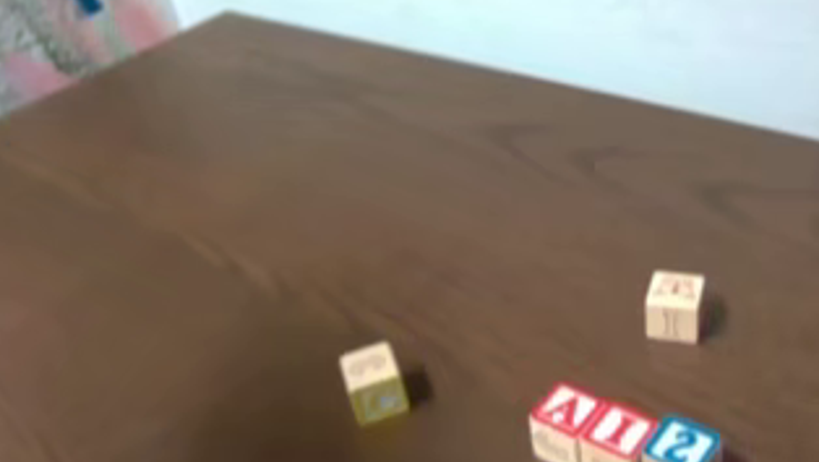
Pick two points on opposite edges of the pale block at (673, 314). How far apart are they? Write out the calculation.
Real span: about 4.0 cm
Endpoints: (672, 339), (676, 272)
Span in the image = sqrt((676 - 672)^2 + (339 - 272)^2) = 67 px
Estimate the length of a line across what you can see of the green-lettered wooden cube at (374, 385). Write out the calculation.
Real span: about 4.0 cm
Endpoints: (362, 348), (384, 415)
Span in the image = sqrt((384 - 362)^2 + (415 - 348)^2) = 71 px
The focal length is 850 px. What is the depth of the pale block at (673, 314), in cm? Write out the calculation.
Depth = focal length * real span / span in the image = 850 * 4.0 / 67 = 50.7 cm
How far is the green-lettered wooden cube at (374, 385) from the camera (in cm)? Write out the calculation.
Depth = focal length * real span / span in the image = 850 * 4.0 / 71 = 47.9 cm
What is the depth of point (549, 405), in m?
0.437
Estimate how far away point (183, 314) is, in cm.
58.4
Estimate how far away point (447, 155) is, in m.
0.714
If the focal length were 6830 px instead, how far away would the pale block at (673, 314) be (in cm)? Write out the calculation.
Depth = focal length * real span / span in the image = 6830 * 4.0 / 67 = 407.8 cm
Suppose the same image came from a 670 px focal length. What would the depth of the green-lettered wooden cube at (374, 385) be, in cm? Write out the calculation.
Depth = focal length * real span / span in the image = 670 * 4.0 / 71 = 37.7 cm
